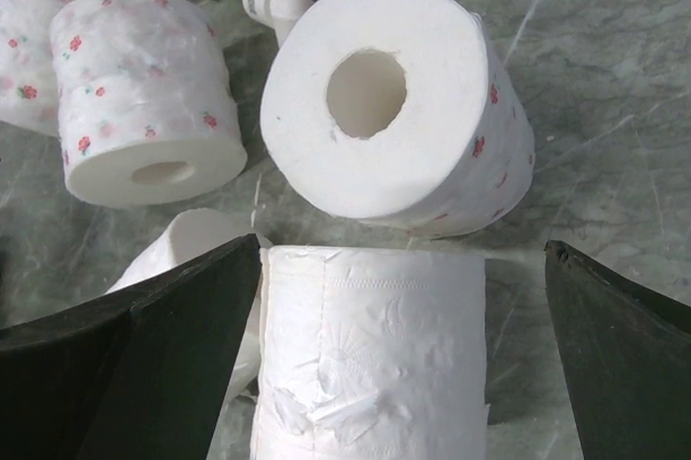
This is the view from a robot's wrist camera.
(1) To slide the plain roll at column 373, row 333 horizontally in the image until it touches the rose-dotted paper towel roll at column 1, row 79, which way does the plain roll at column 373, row 333 move, left or right?
Solution: left
(2) To lose sight of the rose-dotted paper towel roll at column 1, row 79 as quickly as possible by panning, which way should the camera go, right or left?
Solution: right
(3) If y grows downward from the top of the photo, does the plain roll at column 373, row 333 have a smaller y than the rose-dotted paper towel roll at column 1, row 79?
Solution: no
(4) With one ping from a sonar on the camera, would it pick up the echo off the plain roll at column 373, row 333 before the one off the rose-dotted paper towel roll at column 1, row 79?
Solution: yes
(5) Moving at the same steady speed straight from the camera, which could the gripper reach first, the plain roll at column 373, row 333 or the rose-dotted paper towel roll at column 1, row 79?
Solution: the plain roll
